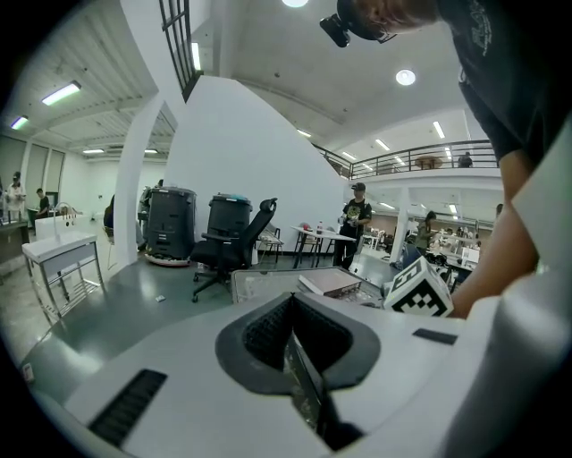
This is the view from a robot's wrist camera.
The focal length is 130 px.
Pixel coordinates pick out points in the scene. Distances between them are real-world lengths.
how far point [267, 263] from point [220, 257]
Use a full sentence.

In the real scene, point [267, 263] and point [220, 257] are separated by 4.5 feet, point to point.

How distant is point [174, 193] from point [312, 104]? Use a full sentence.

In the real scene, point [312, 104] and point [174, 193] are separated by 21.4 feet, point to point.

need distance point [307, 141] to point [268, 192]
Use a full sentence.

Point [307, 141] and point [268, 192] sit about 5.1 feet from each other.

Who's farther from the camera here, point [267, 263] or point [226, 248]? Use a full sentence.

Between point [267, 263] and point [226, 248], the more distant from the lens is point [267, 263].

